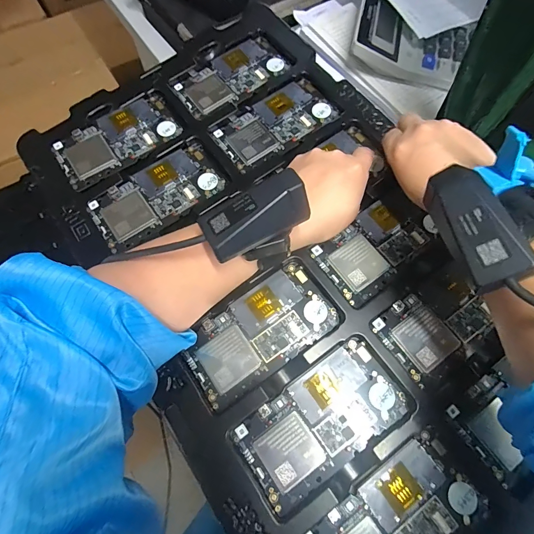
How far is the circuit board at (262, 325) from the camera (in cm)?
27.5
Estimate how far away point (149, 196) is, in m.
0.316
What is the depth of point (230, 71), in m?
0.363
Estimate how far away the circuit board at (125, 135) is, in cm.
34.4
